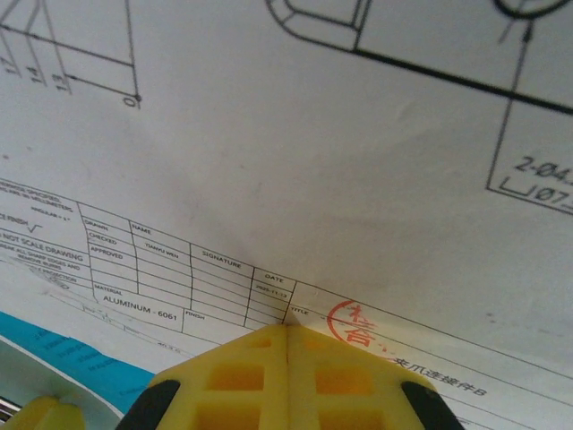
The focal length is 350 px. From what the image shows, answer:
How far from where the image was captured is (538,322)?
67 mm

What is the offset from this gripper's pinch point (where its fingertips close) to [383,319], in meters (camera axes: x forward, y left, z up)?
(-0.016, -0.021, 0.011)

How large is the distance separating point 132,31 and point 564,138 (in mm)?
62

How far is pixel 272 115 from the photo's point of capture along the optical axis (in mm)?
55

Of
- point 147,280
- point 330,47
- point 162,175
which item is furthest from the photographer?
point 147,280

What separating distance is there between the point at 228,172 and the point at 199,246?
0.075 feet

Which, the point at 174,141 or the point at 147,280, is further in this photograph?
the point at 147,280

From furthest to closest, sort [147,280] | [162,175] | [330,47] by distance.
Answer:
[147,280]
[162,175]
[330,47]

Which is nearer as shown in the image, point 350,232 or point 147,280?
point 350,232

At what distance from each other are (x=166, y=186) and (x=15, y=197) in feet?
0.144

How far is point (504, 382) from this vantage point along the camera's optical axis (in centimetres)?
8.0

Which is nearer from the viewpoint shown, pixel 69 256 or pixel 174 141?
pixel 174 141

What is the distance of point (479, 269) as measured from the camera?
0.205 feet

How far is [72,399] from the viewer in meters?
0.191

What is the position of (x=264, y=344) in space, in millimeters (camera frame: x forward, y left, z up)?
(80, 5, -30)

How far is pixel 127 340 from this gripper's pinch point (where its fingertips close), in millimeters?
62

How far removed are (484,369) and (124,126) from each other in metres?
0.092

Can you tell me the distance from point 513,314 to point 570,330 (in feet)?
0.034

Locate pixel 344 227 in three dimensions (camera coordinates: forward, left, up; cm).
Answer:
(6.5, -1.1, -0.2)

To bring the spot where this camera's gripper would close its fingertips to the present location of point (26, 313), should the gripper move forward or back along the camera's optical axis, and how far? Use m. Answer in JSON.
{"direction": "forward", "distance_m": 0.034}

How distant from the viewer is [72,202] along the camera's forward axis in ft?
0.265

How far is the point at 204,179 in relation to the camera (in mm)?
67

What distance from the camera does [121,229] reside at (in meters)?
0.082

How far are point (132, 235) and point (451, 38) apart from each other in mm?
74

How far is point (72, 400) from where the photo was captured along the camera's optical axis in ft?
0.630

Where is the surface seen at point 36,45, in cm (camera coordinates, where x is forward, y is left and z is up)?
(5.7, 4.1, 2.8)

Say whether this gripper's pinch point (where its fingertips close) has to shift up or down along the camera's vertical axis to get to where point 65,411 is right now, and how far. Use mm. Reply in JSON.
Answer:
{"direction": "down", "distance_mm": 76}
